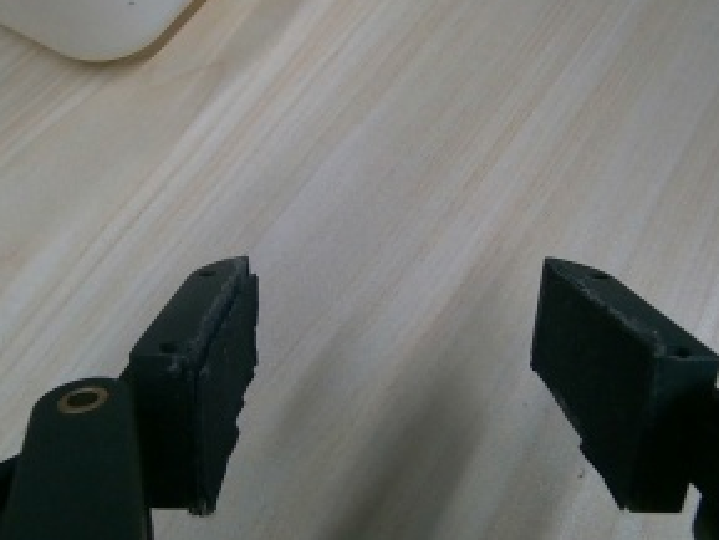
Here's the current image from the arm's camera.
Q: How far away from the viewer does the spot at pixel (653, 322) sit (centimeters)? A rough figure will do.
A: 8 centimeters or so.
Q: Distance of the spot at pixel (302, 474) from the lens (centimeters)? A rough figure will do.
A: 12 centimeters.
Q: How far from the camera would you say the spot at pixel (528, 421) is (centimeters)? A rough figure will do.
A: Around 13 centimeters.
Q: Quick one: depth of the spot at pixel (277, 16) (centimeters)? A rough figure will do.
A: Approximately 17 centimeters.
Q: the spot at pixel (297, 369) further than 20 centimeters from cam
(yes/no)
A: No
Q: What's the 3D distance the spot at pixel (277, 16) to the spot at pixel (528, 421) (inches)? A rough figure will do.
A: Straight line: 6 inches.
